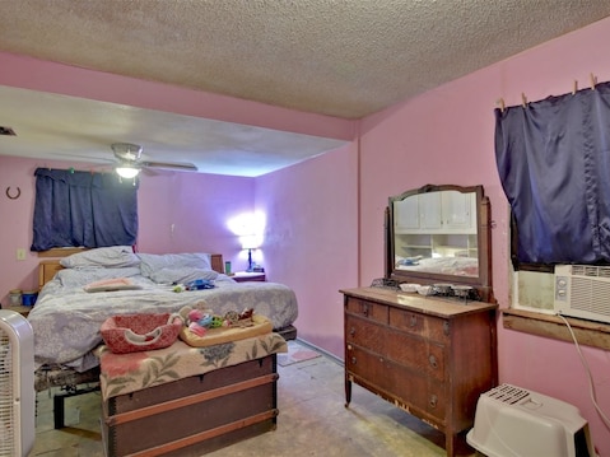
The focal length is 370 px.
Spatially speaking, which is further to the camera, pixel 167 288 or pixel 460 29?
pixel 167 288

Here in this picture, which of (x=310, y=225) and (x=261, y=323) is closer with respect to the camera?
(x=261, y=323)

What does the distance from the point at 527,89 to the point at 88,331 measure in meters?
3.12

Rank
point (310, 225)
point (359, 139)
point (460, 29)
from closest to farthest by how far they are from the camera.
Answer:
1. point (460, 29)
2. point (359, 139)
3. point (310, 225)

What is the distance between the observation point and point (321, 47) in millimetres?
2082

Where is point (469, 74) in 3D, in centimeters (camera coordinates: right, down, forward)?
(109, -102, 242)

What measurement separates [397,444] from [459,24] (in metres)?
2.39

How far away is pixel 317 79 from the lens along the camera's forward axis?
99.6 inches

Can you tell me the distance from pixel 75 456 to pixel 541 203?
10.0 feet

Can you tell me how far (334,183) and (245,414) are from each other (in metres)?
2.32

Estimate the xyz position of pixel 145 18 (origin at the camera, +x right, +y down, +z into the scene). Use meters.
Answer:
(-0.77, -1.02, 1.82)

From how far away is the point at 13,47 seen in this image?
7.00ft

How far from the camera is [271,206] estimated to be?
5063 millimetres

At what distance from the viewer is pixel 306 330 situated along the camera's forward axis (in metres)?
4.31

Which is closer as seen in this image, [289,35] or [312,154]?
[289,35]

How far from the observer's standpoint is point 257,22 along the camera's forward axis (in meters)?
1.83

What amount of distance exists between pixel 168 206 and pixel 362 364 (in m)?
3.46

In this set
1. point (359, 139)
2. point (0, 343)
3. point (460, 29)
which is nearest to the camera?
point (0, 343)

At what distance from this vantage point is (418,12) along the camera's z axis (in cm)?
173

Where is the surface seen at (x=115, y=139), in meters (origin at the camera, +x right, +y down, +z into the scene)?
(-1.70, -0.80, 3.39)

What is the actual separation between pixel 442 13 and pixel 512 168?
99 centimetres

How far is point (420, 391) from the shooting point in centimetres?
216

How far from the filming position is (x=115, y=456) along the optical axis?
1.97 m
